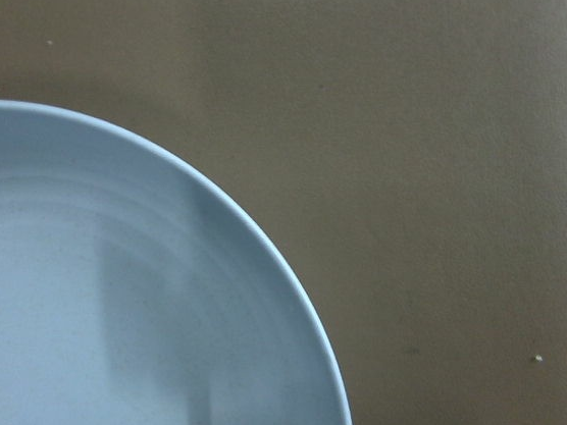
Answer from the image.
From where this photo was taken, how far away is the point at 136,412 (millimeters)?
Approximately 170 mm.

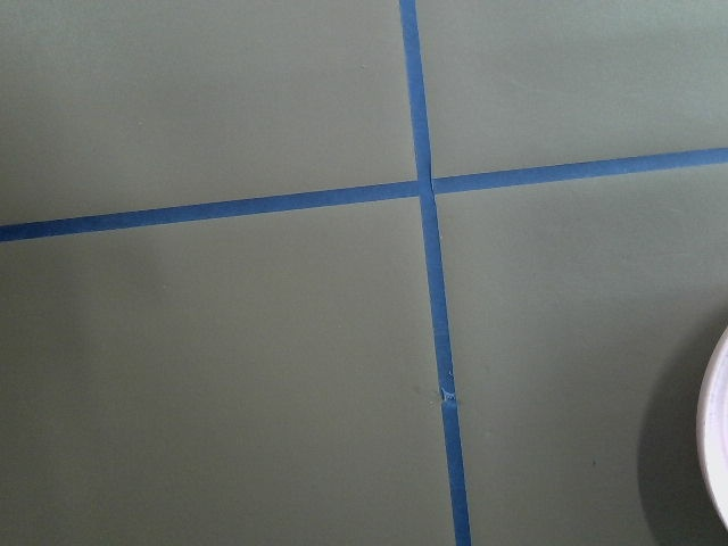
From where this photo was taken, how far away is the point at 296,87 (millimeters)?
Approximately 331 mm.

